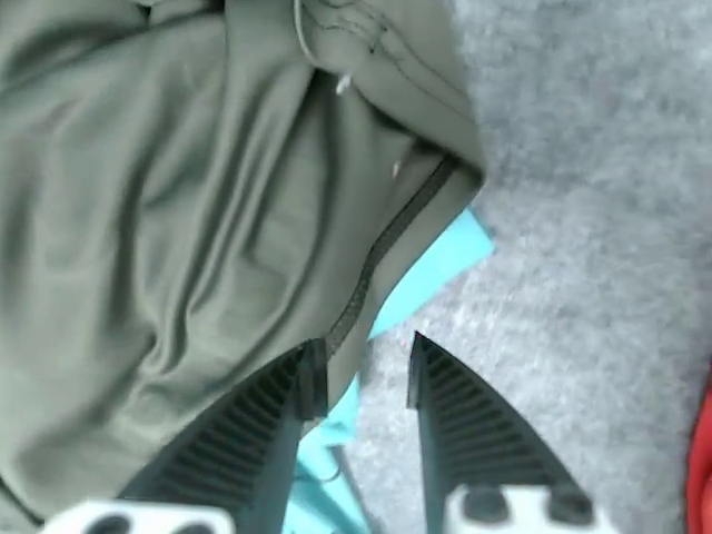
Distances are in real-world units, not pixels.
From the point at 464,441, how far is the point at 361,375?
Around 11.0 cm

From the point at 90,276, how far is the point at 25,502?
Around 8.1 cm

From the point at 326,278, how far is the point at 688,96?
Around 13.4 cm

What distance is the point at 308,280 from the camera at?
Around 14.2 cm

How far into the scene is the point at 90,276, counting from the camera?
Around 13.1 cm

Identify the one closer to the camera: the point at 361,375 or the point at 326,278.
The point at 326,278

